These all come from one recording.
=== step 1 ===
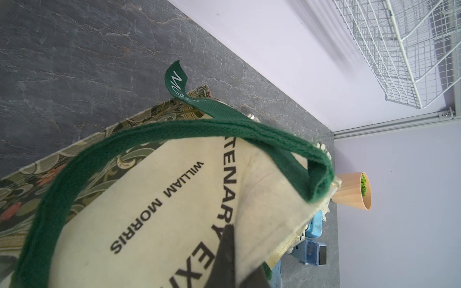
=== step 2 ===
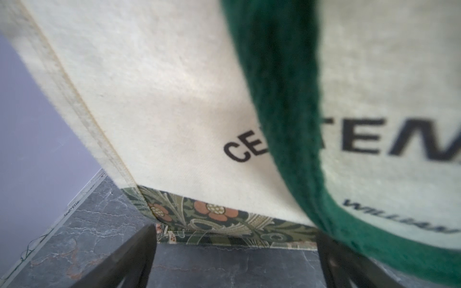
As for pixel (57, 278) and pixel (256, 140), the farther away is pixel (57, 278).
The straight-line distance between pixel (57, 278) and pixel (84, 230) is 1.6 inches.
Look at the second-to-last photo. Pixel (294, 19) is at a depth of 14.4 inches.
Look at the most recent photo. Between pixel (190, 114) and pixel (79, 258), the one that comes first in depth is pixel (190, 114).
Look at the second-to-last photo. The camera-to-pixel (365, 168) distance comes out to 28.7 inches.
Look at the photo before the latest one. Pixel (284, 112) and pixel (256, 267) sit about 21.8 inches from each other.
